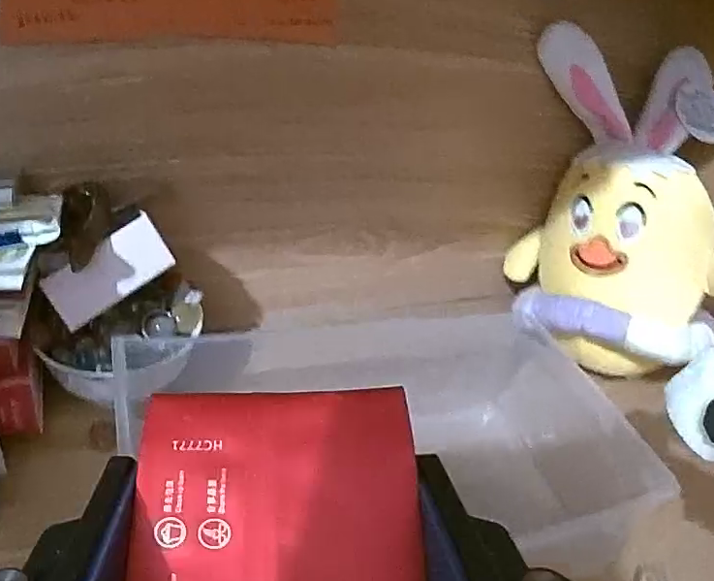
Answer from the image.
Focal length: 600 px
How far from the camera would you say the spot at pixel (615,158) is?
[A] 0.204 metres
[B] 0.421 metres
B
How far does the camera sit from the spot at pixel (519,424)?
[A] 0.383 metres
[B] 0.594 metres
A
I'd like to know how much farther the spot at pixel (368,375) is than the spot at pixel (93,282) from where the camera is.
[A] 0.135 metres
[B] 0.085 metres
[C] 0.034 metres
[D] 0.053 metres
D
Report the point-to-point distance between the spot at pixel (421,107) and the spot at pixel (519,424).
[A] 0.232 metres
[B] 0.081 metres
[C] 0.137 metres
A
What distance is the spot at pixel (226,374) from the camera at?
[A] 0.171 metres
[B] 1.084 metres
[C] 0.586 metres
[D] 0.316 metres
D
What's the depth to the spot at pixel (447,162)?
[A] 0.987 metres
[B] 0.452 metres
B
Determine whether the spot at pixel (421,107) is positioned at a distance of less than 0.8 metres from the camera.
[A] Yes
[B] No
A
